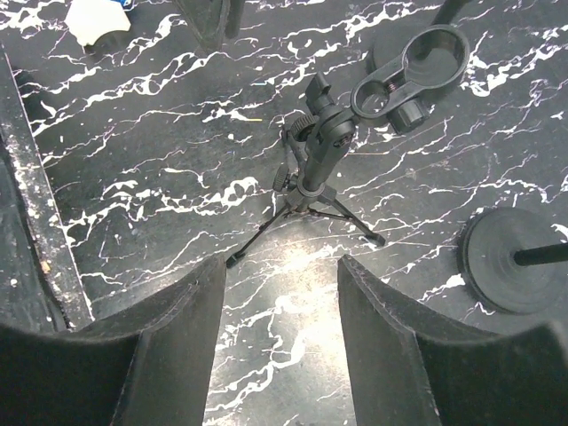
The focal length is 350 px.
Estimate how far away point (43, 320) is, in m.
0.339
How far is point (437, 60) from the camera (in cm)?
40.6
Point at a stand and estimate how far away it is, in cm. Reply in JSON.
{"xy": [519, 279], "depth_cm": 35.5}
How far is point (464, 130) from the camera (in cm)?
40.5
